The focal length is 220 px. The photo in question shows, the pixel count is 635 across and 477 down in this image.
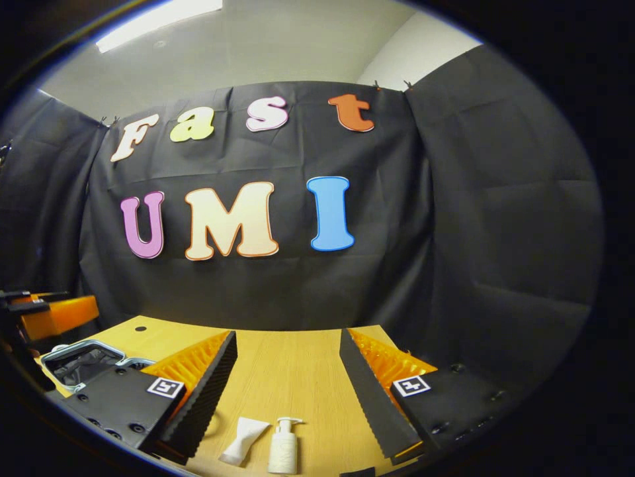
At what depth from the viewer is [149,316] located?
27.82 inches

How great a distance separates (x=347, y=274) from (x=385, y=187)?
43.6 cm

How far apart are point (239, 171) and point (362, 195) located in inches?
20.41

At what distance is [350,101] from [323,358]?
1.247 metres

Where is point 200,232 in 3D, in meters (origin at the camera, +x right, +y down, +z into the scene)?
(-0.463, -0.028, 0.746)

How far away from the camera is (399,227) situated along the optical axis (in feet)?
2.747

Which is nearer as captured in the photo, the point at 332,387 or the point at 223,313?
the point at 332,387

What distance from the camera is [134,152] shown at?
68.2cm

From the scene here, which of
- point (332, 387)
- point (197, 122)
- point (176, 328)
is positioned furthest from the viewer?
point (197, 122)

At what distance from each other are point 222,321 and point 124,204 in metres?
0.787

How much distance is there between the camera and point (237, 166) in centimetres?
78.4

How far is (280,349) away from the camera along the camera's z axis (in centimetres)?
61.5

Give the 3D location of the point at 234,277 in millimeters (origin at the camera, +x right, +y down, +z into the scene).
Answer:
(-324, 173, 772)

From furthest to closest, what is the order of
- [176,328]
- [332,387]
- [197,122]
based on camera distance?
1. [197,122]
2. [176,328]
3. [332,387]

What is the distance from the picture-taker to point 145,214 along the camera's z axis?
0.692m

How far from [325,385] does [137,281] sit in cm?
92.6

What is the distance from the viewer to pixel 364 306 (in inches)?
33.10

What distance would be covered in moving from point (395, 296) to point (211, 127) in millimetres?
1211

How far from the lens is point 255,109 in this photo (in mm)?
799

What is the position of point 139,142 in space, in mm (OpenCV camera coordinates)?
(-899, -591, 687)

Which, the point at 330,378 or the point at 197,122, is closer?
the point at 330,378

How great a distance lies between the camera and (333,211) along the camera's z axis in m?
0.821
